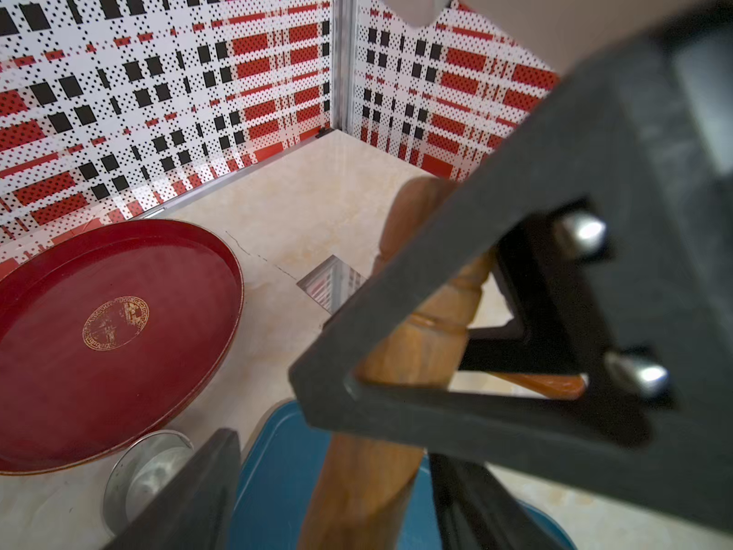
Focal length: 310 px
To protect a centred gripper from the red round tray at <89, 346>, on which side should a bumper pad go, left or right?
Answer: Left
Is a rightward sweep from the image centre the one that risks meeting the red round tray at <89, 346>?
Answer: No
